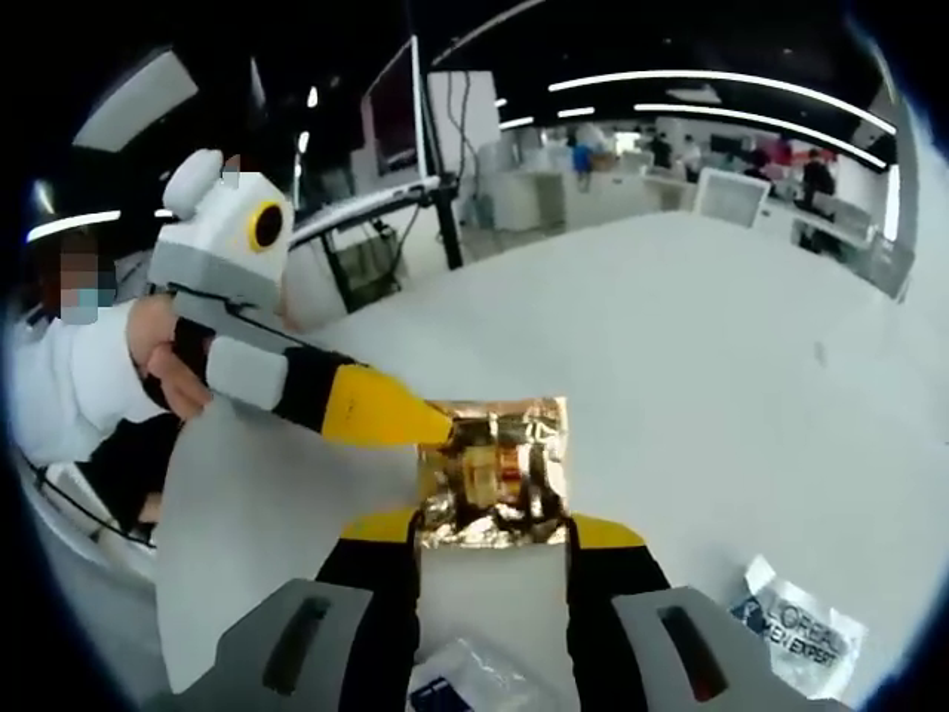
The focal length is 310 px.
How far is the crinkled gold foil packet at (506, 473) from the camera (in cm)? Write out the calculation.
True size: about 5.7 cm
Opposite edges: (418, 473), (564, 473)
Apparent size = 564 - 418 = 146 px
Depth = focal length * true size / apparent size = 310 * 5.7 / 146 = 12.1 cm
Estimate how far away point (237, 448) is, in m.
0.196
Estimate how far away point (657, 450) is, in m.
0.152
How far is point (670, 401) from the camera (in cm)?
17.9
